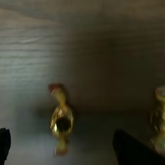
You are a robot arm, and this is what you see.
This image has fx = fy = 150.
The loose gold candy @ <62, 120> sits 0.02 meters from the gripper's fingertips.
